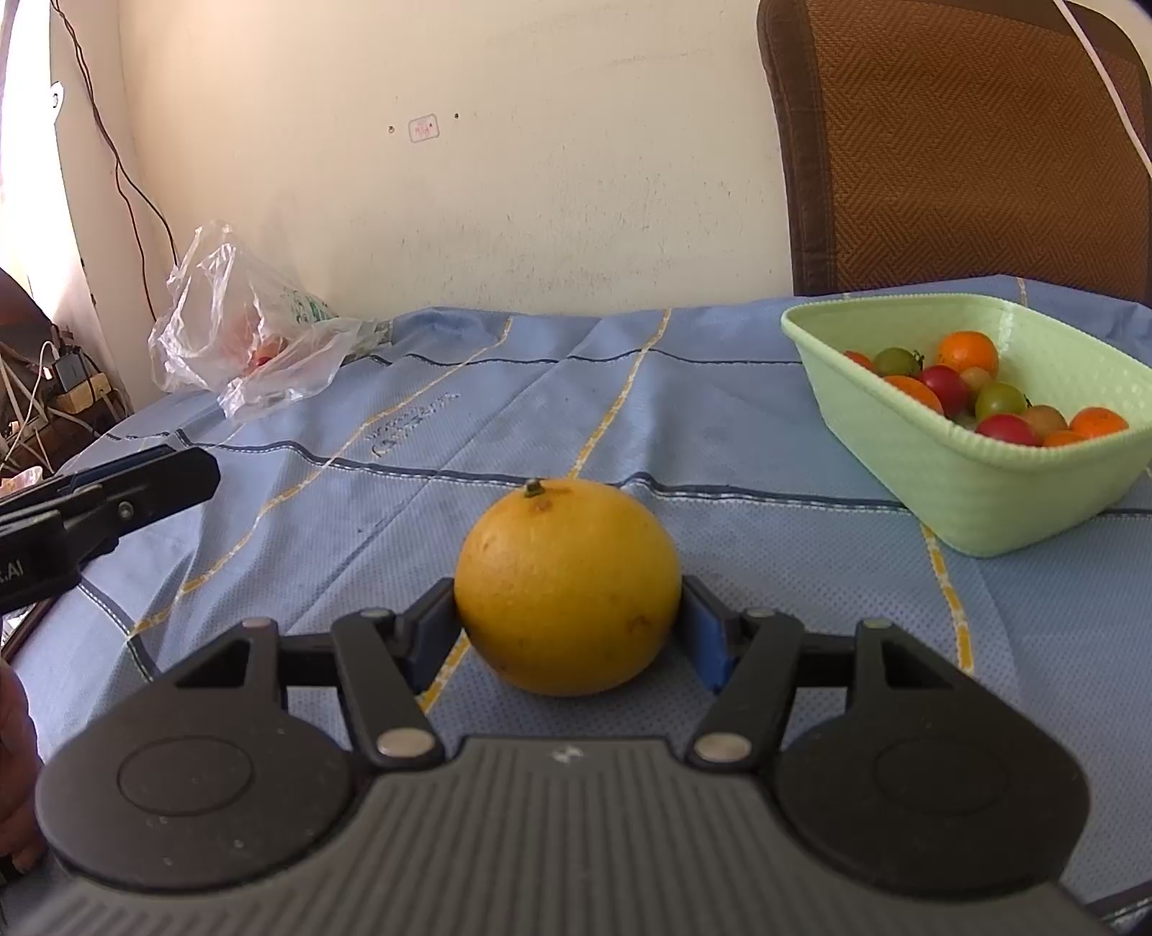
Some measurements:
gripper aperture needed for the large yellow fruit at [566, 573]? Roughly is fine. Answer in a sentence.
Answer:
The large yellow fruit at [566, 573] has a width of 5 cm.
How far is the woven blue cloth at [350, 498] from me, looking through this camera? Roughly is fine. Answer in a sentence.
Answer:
The distance from the camera to the woven blue cloth at [350, 498] is 27 cm.
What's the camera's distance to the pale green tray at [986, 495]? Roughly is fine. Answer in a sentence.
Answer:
In this image, the depth of the pale green tray at [986, 495] is roughly 13 cm.
